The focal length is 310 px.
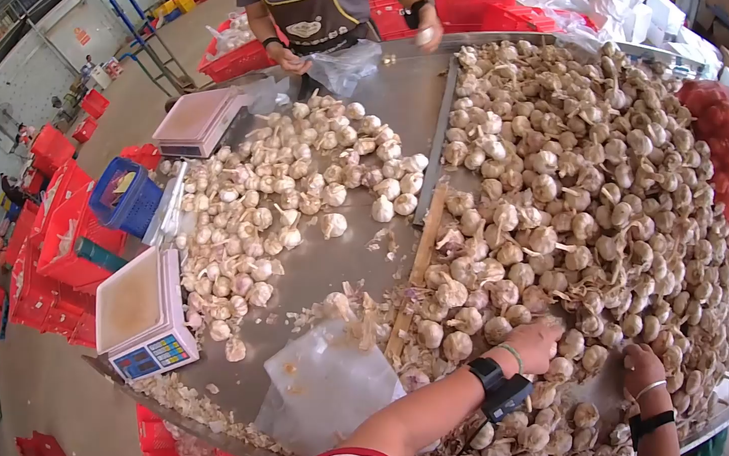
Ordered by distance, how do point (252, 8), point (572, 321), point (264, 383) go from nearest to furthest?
point (572, 321) < point (264, 383) < point (252, 8)

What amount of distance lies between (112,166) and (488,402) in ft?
4.303

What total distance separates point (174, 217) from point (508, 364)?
90.5cm

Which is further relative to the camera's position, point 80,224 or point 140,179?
point 80,224

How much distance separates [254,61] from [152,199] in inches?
32.23

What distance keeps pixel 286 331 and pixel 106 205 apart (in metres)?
0.861

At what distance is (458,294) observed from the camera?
52.3cm

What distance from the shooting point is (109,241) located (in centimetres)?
111.8

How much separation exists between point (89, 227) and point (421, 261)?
1.480 m

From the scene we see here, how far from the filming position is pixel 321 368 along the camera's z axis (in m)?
0.542

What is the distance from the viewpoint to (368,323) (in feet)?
1.853

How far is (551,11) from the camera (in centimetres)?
146.9

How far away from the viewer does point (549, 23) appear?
1.162 m

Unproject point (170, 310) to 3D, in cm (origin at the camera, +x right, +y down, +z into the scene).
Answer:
(-46.2, 20.1, 61.7)

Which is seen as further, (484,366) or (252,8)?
(252,8)

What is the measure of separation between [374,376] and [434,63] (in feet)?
2.900

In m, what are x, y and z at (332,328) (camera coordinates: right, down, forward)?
(-0.061, 0.200, 0.588)

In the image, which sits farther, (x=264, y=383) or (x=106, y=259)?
(x=106, y=259)

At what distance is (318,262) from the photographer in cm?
69.1

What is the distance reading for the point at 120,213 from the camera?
73.4 centimetres

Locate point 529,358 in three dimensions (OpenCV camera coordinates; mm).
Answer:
(246, 193, 381)

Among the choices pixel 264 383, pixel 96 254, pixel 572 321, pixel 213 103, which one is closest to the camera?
pixel 572 321

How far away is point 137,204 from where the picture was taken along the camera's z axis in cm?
77.8
